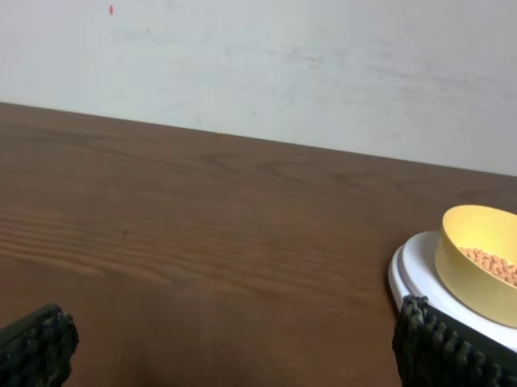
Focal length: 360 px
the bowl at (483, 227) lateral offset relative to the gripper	9.3in to the right
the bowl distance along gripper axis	8.8in
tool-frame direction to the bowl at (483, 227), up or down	down
